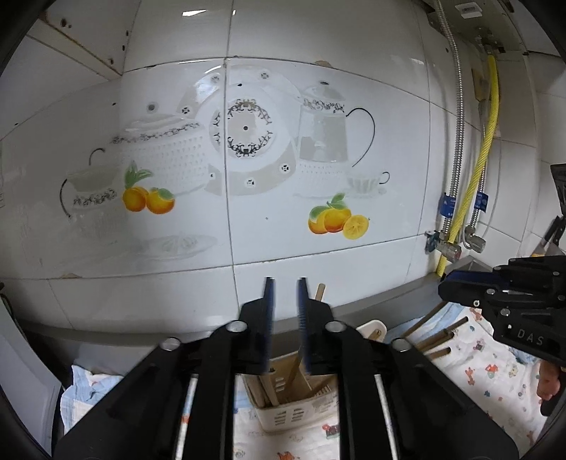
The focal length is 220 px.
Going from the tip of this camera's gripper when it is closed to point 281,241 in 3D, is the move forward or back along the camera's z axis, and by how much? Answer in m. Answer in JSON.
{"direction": "forward", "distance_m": 0.147}

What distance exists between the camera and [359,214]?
0.301 m

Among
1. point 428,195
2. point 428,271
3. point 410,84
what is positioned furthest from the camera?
point 428,271

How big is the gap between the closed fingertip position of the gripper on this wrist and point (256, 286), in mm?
171

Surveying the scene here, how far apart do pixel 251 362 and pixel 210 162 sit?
0.675 feet

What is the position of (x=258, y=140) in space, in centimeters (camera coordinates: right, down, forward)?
(-3.0, -9.7, 22.5)

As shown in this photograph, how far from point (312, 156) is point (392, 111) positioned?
5.96 inches

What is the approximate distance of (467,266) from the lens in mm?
457

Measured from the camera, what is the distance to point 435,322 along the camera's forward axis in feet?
1.343

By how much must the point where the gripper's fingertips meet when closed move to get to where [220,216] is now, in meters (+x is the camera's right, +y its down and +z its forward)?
(-0.074, -0.049, 0.112)

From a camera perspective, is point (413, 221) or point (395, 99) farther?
point (413, 221)

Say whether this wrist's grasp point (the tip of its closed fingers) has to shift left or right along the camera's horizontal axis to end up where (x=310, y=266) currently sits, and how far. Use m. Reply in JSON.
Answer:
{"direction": "right", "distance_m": 0.035}

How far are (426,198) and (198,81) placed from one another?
0.398m

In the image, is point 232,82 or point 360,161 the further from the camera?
point 360,161

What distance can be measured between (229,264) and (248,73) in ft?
0.755

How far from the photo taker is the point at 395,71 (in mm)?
237

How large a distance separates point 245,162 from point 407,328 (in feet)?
1.557

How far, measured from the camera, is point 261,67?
19.4cm

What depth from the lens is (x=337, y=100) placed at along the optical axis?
0.233 metres

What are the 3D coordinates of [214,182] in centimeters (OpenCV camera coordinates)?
(-7.8, -5.1, 22.7)

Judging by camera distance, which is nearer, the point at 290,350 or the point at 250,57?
the point at 250,57

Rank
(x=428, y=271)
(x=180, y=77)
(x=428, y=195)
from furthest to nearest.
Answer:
1. (x=428, y=271)
2. (x=428, y=195)
3. (x=180, y=77)

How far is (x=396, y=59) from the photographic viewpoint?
0.752ft

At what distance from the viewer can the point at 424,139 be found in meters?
0.294

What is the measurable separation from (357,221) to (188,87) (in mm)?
281

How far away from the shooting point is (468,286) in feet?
0.375

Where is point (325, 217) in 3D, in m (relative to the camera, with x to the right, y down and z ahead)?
(0.053, -0.016, 0.285)
